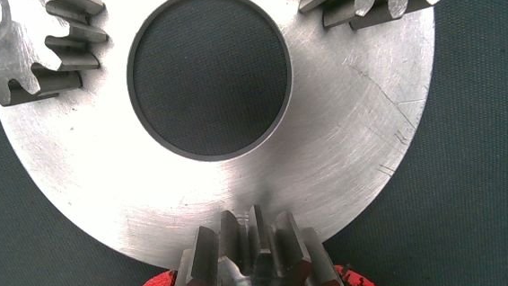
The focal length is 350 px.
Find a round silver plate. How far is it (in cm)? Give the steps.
Pixel: (142, 197)
Edge pixels: (3, 122), (418, 122)
Size in the image = 418 - 3 = 415 px
Real size ≈ 13.3 cm
Depth = focal length · real size / size in the image = 350 · 13.3 / 415 = 11.2 cm
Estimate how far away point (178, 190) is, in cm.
11.8
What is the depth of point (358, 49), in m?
0.103
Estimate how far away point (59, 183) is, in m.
0.116
